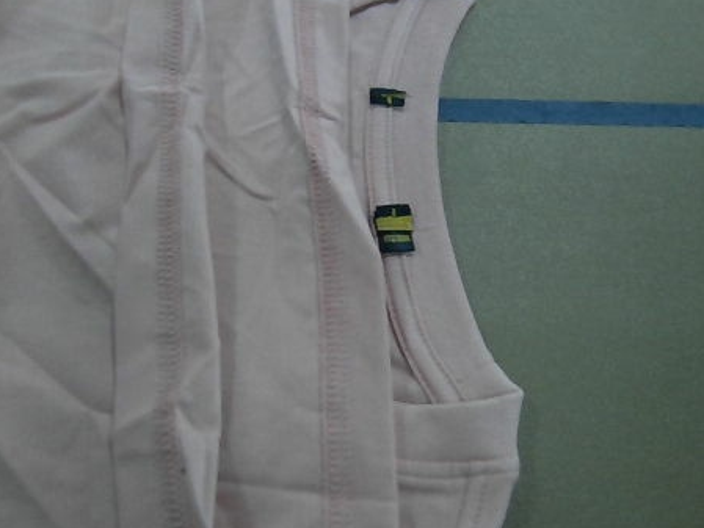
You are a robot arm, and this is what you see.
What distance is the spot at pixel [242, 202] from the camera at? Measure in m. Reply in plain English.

Depth: 0.237 metres.

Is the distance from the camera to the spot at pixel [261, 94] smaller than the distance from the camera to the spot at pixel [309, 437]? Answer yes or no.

No

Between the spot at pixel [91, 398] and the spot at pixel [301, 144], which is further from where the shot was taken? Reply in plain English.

Looks like the spot at pixel [301, 144].

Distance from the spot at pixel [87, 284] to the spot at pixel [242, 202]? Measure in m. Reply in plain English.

roughly 0.055 metres

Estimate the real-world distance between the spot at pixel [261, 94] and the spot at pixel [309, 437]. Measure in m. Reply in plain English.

approx 0.121 metres

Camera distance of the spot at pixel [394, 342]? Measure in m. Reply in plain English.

I'd estimate 0.221 metres.

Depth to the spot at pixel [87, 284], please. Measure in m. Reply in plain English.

Estimated at 0.224 metres.

